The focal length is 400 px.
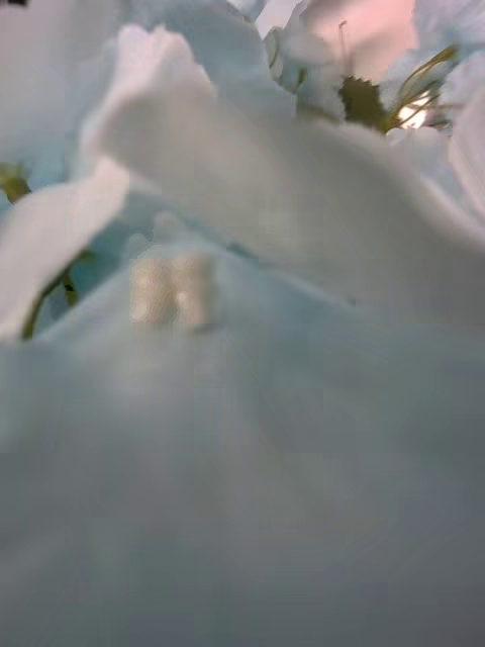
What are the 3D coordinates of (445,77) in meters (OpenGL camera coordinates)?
(0.093, 0.112, -0.178)

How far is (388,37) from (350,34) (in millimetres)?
26

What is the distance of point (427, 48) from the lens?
0.185 metres

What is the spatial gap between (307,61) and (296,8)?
4.1 centimetres

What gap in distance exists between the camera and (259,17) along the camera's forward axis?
20.1cm

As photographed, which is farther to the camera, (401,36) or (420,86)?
(401,36)

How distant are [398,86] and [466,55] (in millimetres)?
32

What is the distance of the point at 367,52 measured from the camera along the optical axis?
0.251 m

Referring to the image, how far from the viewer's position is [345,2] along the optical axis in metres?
0.253

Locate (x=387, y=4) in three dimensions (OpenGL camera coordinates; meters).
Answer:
(0.090, 0.195, -0.240)

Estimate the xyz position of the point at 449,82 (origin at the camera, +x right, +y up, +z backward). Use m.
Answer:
(0.093, 0.107, -0.174)

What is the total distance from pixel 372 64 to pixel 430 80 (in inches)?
3.27

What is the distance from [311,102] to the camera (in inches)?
9.76

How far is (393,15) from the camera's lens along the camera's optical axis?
239 mm

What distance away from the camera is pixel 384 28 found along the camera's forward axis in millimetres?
242

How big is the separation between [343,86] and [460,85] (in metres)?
0.100

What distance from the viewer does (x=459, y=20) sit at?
0.172 metres

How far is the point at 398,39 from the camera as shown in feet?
0.784
